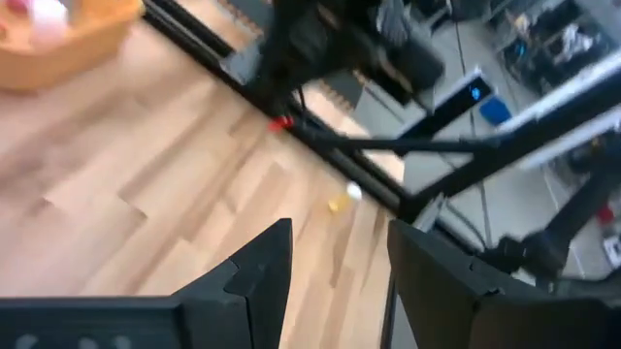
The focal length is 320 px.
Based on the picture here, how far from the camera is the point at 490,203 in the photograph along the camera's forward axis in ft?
9.807

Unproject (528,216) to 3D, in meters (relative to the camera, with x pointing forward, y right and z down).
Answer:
(3.333, 2.302, 0.419)

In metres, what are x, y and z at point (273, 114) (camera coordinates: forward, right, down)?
(0.563, -0.072, -0.112)

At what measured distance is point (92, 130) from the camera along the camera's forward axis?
37.4 cm

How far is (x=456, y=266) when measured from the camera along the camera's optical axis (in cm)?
7.0

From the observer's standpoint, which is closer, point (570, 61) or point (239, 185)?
point (239, 185)

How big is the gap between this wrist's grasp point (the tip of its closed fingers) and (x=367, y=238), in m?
0.460

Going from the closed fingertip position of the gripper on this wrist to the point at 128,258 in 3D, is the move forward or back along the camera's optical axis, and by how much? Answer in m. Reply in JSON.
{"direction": "forward", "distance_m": 0.217}

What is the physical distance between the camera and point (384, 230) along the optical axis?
59.5cm

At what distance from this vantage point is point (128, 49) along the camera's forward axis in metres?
0.463

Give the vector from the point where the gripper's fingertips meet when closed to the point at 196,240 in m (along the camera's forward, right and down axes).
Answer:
(0.269, -0.151, 0.058)

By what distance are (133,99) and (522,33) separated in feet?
19.549

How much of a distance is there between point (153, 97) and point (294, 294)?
33.9 cm

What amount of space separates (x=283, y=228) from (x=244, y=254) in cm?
2.2

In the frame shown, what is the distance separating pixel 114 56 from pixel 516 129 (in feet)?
1.951

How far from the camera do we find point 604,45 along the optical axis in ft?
13.618

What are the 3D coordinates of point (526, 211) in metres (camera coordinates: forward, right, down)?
(3.378, 2.312, 0.372)

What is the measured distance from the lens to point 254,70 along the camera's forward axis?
567mm

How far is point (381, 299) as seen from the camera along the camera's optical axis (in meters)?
0.500

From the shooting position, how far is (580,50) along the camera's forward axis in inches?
170.65

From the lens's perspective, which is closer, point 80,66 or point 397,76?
point 397,76

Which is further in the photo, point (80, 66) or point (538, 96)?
point (538, 96)

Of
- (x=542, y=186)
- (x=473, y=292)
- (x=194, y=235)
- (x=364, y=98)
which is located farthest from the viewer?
(x=542, y=186)

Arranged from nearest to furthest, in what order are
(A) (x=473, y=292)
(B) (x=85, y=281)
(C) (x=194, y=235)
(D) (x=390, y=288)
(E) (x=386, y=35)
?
(A) (x=473, y=292) < (E) (x=386, y=35) < (B) (x=85, y=281) < (C) (x=194, y=235) < (D) (x=390, y=288)

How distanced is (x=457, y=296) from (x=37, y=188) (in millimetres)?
395

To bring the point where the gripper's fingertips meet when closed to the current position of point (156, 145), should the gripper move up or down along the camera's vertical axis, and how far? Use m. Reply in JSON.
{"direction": "up", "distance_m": 0.061}

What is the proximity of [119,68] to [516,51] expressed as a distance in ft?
19.370
